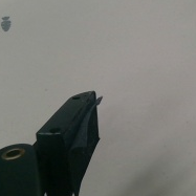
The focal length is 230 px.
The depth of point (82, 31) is 8.2 inches.
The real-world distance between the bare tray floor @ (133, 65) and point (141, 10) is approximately 2.8 inches.
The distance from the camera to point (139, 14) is 8.5 inches.
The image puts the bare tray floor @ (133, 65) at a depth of 7.2 inches.
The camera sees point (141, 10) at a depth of 8.6 inches.
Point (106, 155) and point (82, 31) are 4.5 inches apart.
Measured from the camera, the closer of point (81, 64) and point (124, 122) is point (124, 122).
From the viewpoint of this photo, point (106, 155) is 5.7 inches away.
